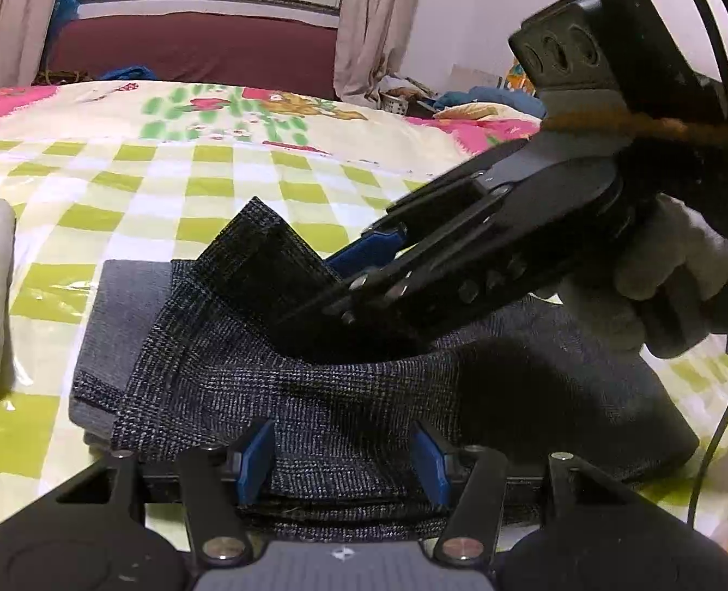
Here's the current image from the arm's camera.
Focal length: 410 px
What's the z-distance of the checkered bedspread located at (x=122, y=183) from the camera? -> 38.3 centimeters
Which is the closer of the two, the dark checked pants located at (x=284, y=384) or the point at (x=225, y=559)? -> the point at (x=225, y=559)
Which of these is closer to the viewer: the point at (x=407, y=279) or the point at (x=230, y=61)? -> the point at (x=407, y=279)
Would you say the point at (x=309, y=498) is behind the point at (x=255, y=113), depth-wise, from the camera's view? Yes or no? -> no
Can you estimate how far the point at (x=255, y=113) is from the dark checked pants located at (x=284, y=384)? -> 75.3 centimeters
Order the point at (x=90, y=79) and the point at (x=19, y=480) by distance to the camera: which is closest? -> the point at (x=19, y=480)
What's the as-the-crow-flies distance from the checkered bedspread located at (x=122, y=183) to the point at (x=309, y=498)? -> 40.3 centimeters
